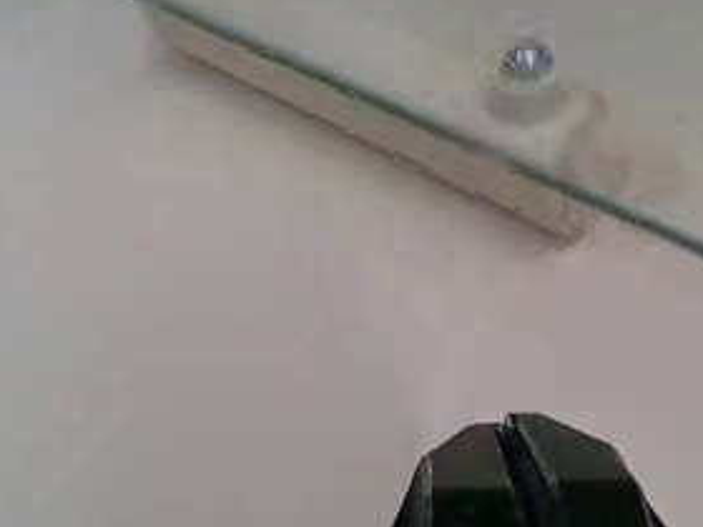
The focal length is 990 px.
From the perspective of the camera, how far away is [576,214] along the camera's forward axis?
171 millimetres

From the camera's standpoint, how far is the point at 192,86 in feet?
0.752

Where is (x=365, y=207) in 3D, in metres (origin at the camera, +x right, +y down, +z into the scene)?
(0.003, -0.010, 0.190)

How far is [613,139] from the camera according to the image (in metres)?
0.179

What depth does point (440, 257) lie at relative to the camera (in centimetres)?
17.6

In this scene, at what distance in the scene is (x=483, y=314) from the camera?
0.540 feet

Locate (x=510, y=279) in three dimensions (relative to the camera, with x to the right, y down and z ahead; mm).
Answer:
(27, 3, 168)

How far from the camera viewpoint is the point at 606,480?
7.3 centimetres

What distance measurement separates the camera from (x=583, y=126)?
18.4 centimetres

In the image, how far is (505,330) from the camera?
0.527 ft

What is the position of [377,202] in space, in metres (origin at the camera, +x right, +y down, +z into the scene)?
(0.005, -0.011, 0.190)

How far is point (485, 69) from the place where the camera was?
20.0 centimetres

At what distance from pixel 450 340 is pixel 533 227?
0.088ft
